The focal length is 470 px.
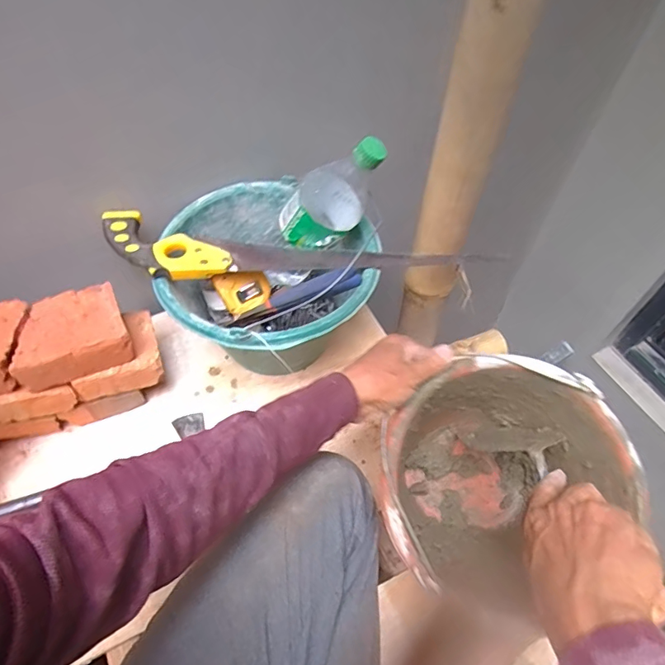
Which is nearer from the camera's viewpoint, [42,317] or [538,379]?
[538,379]

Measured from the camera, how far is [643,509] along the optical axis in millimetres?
429

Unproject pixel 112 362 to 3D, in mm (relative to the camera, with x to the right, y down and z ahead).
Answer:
(-270, 37, 576)

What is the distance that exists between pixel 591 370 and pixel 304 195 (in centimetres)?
96.0

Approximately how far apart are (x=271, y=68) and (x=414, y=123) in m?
0.313

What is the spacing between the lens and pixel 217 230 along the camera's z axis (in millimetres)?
680

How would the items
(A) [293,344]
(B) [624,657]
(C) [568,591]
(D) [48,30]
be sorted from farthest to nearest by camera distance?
(A) [293,344], (D) [48,30], (C) [568,591], (B) [624,657]

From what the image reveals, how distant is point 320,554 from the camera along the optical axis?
17.06 inches

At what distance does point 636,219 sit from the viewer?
36.56 inches

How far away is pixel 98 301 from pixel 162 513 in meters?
0.352

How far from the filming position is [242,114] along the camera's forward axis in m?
0.568

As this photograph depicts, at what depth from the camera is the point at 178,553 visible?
0.336 metres

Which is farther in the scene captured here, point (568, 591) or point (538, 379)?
point (538, 379)

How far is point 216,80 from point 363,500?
0.461m

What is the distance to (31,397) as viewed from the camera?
0.546m

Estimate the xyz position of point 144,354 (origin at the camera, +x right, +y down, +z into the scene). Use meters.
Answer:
(-0.240, 0.028, 0.601)

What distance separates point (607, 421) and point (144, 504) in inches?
16.67

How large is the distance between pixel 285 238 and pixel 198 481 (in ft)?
1.133

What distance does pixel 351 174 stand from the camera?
520 millimetres

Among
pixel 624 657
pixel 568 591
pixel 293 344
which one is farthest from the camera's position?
pixel 293 344

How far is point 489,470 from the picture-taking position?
59.1 cm

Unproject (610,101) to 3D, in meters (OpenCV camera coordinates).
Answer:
(0.517, -0.431, 0.875)

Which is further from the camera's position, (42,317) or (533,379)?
(42,317)
